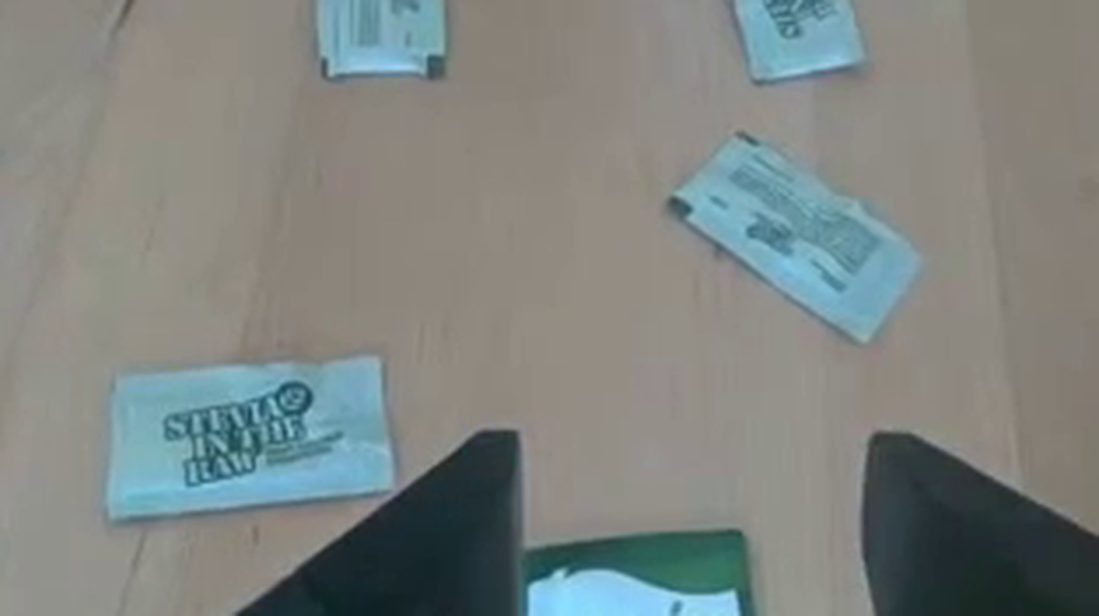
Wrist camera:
> How big is the white packet located at (236, 432) along its longest side? Tell me briefly.
I'd guess 6.2 centimetres.
> What's the grasp width for the white packet located at (236, 432)? Tell me briefly.
It measures about 3.3 centimetres.
> Where along the depth axis is the white packet located at (236, 432), counting from the camera? Tell me briefly.
Looks like 25.9 centimetres.
